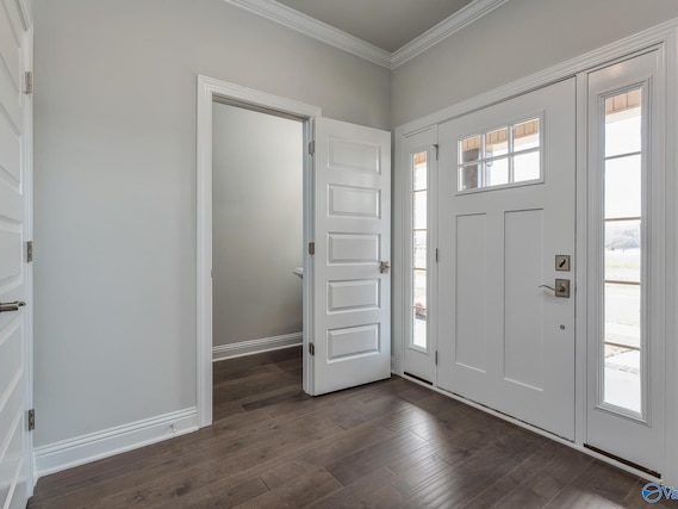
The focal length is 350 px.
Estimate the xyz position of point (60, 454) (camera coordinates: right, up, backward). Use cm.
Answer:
(-146, -105, -180)

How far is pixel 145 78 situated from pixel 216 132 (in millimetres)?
1586

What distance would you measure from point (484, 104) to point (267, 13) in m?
1.66

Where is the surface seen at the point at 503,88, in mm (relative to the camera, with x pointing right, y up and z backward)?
(1089, 1100, -2340)

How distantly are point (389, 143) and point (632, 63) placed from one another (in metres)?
1.64

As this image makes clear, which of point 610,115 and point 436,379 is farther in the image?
point 436,379

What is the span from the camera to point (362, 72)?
303cm

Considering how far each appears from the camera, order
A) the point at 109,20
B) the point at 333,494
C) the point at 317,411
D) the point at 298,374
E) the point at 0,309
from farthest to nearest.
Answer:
the point at 298,374 > the point at 317,411 > the point at 109,20 > the point at 333,494 > the point at 0,309

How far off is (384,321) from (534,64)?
2116 millimetres

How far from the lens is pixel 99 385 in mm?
1914

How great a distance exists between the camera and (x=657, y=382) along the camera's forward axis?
1.72m

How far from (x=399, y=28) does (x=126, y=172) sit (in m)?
2.28

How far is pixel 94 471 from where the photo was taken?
179cm

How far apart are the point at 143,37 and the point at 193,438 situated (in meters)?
2.40

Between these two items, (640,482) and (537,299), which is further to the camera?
(537,299)

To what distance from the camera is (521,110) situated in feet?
7.42

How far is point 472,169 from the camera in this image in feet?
8.33

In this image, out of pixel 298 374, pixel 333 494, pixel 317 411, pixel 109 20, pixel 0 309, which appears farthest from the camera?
pixel 298 374

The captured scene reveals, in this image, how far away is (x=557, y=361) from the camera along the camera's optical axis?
6.88 ft

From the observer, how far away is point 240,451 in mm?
1965

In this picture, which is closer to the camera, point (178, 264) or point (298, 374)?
point (178, 264)

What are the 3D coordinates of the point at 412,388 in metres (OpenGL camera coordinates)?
(0.60, -1.09, -2.86)

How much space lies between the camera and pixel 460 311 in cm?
263
